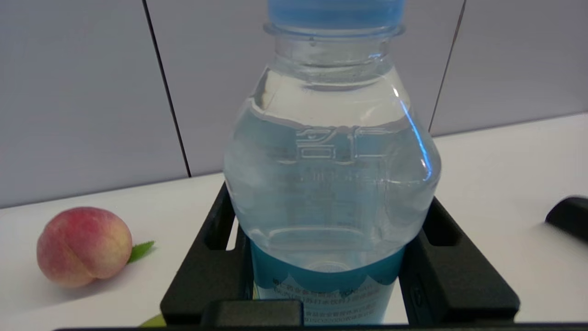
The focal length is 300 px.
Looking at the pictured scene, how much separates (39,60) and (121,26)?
0.09 m

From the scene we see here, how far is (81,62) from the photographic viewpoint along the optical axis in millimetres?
324

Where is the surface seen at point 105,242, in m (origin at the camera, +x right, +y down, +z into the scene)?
(-0.178, 0.067, 0.271)

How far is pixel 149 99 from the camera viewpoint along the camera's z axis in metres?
0.36

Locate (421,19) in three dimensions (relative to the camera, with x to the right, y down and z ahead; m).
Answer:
(0.167, -0.205, 0.400)

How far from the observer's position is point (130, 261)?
0.31m

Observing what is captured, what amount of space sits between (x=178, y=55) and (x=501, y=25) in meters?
0.47

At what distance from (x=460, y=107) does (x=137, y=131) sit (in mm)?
515

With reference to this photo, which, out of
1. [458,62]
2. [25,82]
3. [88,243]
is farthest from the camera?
[458,62]

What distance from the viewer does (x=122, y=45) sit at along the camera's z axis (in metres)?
0.33

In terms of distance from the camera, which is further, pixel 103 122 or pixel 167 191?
pixel 167 191

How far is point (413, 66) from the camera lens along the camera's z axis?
0.44m

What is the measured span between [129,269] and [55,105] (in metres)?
0.21

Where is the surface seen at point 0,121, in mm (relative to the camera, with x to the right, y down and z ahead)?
(-338, -54, 334)

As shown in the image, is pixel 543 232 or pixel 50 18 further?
pixel 543 232

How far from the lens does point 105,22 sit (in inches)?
12.22

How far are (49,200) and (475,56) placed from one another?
2.157 feet

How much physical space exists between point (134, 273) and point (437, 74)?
1.610 ft

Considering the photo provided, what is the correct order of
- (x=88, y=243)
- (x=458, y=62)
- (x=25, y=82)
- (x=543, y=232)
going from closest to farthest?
1. (x=88, y=243)
2. (x=25, y=82)
3. (x=543, y=232)
4. (x=458, y=62)

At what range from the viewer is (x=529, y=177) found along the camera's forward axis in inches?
17.25

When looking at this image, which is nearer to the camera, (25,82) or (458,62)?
(25,82)

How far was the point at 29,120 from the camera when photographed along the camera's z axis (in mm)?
341

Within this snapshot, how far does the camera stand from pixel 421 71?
0.45 metres
